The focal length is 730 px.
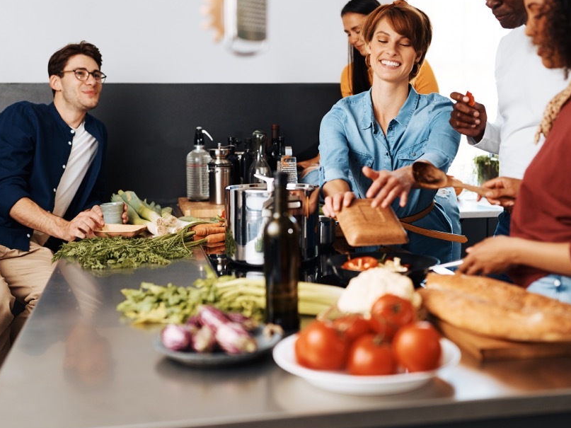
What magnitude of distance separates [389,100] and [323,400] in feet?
5.23

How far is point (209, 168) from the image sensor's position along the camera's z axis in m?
3.70

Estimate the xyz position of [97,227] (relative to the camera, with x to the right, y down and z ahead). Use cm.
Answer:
(-70, 5, 275)

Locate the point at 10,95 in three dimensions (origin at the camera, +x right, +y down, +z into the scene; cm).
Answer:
(-138, -60, 368)

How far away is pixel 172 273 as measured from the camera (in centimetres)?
209

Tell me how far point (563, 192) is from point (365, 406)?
612 mm

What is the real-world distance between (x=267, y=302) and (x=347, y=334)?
302 mm

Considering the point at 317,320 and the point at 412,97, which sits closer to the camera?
the point at 317,320

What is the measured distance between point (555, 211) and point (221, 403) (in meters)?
0.76

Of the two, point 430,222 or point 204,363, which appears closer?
point 204,363

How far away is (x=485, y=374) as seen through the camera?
123 cm

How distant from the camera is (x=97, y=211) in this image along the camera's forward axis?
8.97 feet

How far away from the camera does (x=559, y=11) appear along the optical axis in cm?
139

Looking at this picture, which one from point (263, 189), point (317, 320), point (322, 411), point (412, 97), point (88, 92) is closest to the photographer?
point (322, 411)

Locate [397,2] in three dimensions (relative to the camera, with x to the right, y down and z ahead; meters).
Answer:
(0.38, -0.71, 2.43)

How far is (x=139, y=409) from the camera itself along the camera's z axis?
3.61 feet

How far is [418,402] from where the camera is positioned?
3.65 ft

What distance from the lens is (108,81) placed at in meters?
3.80

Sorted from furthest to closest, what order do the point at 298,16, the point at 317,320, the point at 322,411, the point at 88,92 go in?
the point at 298,16, the point at 88,92, the point at 317,320, the point at 322,411

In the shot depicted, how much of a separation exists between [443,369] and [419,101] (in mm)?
1546

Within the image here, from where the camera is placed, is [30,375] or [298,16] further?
[298,16]

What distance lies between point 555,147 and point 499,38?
3401 mm

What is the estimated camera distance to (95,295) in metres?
1.85
